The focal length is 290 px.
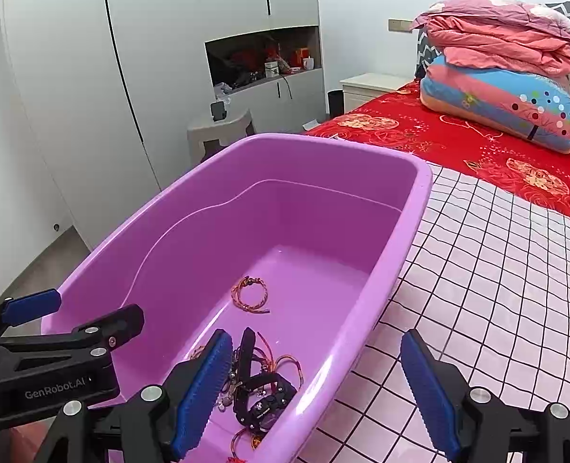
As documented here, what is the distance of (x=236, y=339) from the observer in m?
0.358

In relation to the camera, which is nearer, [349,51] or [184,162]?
[184,162]

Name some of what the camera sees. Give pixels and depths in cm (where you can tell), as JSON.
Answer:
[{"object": "purple plastic tub", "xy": [410, 227], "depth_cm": 20.1}, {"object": "pink checked sheet", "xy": [529, 303], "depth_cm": 31.8}, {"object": "black watch", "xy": [264, 407], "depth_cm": 23.5}, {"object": "lone orange braided bracelet", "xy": [250, 294]}]

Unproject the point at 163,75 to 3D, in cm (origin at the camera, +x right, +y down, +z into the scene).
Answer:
(-65.3, -83.7, 129.7)

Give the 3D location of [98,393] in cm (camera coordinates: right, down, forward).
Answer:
(-7.7, 6.1, 8.7)

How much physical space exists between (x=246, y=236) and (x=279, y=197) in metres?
0.073

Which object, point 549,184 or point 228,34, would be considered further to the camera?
point 228,34

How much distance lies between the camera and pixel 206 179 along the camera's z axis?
345mm

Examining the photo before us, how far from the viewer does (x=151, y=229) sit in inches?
11.63

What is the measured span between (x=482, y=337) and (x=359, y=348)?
27.8 centimetres

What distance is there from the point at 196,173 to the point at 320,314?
235 mm

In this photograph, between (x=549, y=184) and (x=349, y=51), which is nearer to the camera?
(x=549, y=184)

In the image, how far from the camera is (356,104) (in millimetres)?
1724

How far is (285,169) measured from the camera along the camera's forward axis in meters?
0.394

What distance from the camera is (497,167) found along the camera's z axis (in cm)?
63.3

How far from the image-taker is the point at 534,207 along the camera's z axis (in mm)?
483

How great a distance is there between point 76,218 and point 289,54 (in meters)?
1.942

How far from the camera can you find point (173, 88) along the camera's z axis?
1.376 m
